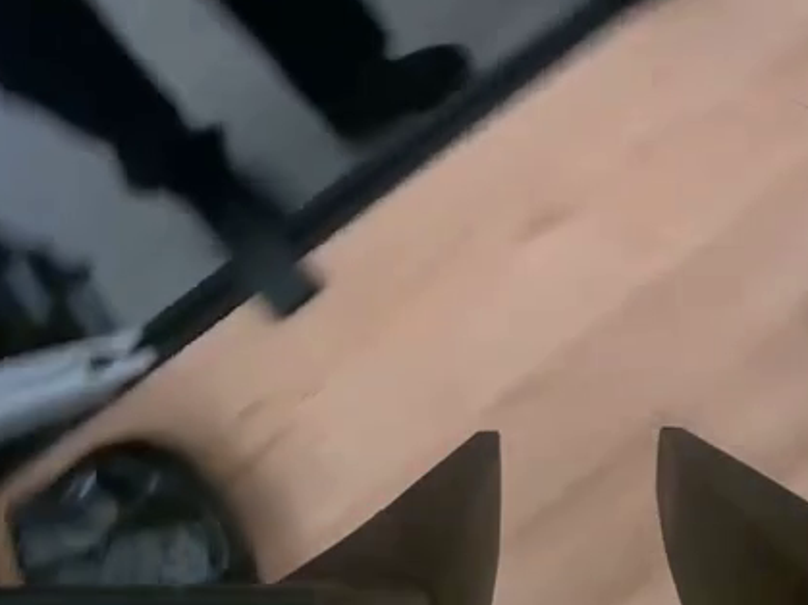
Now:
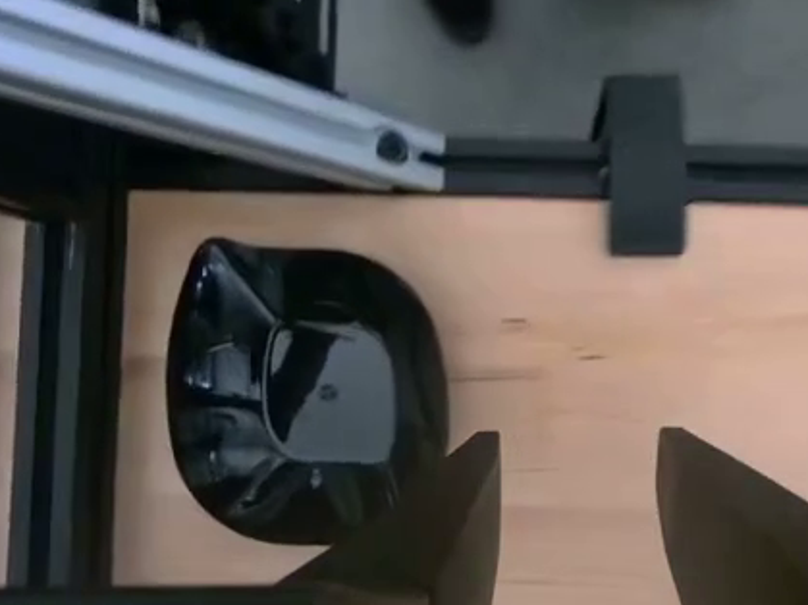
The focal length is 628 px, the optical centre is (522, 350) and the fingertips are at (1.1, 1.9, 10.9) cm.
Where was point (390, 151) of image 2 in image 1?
[100, 364]
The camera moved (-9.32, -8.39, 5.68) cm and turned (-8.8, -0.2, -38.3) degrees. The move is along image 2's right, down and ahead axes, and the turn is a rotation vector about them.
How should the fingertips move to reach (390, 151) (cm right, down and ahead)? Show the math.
Match in image 1: (100, 364)
Lens distortion: small
With the camera's turn undone = (100, 364) rotated by (8.8, 0.2, 38.3) degrees = (203, -2)
Disparity in x = 203 - 390 = -187 px
Pixels from centre = 203 - 522 = -319 px
Depth = (focal length * move right - pixels from centre * move ahead) / disparity = (628 * (-9.32) - (-319) * 5.68) / (-187) = (-5852.96 - (-1811.92)) / (-187) = -4041.04 / (-187) = 21.6 cm
Right of the camera = (x - centre x) * depth / focal length = (390 - 522) * 21.6 / 628 = -4.5 cm
Down from the camera = (y - centre y) * depth / focal length = (151 - 350) * 21.6 / 628 = -6.8 cm
Offset = (right, down, depth) - fingertips = (-4.5, -6.8, 21.6) - (1.1, 1.9, 10.9) = (-5.6, -8.7, 10.7) cm
If I closed now, would that point be between the fingertips? no
